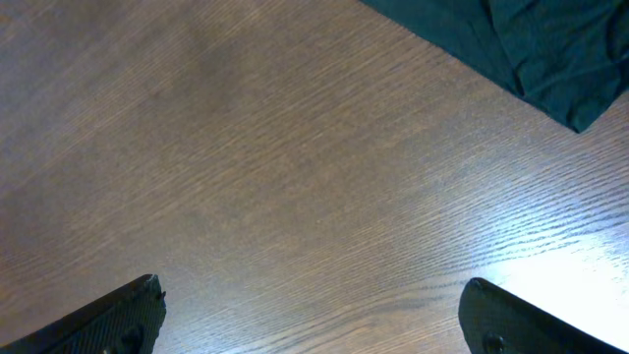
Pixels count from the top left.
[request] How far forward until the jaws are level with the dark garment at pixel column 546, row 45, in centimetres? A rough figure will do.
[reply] 17 cm
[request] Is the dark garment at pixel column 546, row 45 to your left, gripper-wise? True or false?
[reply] false
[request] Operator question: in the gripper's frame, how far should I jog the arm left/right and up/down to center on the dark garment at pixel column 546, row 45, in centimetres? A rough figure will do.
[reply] right by 17 cm, then up by 6 cm
